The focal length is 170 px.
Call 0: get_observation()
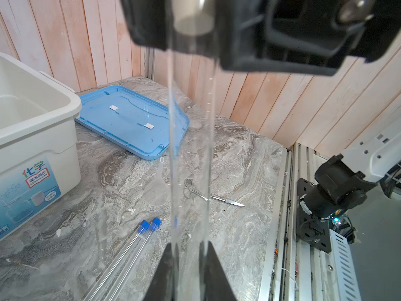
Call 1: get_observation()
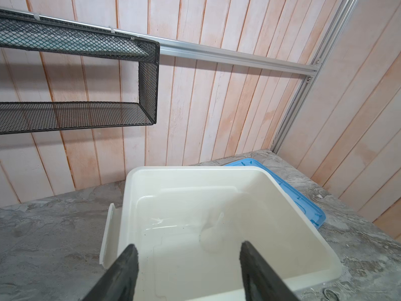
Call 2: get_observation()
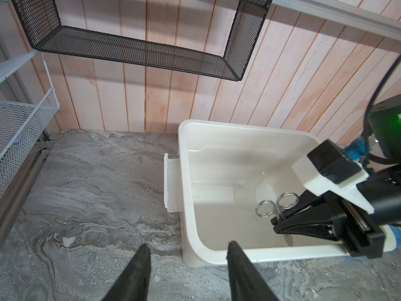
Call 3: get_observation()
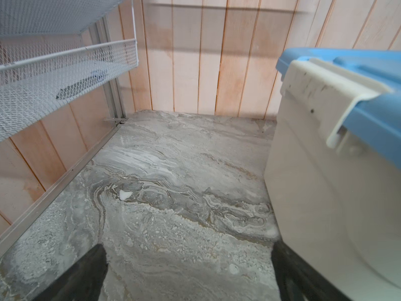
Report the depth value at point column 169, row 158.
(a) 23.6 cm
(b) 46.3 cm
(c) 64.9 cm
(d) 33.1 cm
d
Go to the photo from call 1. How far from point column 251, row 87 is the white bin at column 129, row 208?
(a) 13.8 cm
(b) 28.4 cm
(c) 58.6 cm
c
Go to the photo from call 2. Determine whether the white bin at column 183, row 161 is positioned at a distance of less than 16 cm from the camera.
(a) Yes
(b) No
b
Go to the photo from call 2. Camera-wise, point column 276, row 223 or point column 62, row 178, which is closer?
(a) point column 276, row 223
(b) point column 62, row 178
a
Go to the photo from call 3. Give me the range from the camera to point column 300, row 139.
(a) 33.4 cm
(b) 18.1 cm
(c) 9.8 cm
b
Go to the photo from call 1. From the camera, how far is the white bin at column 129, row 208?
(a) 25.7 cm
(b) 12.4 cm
a
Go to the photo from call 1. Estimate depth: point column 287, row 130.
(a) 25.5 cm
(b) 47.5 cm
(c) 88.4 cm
c
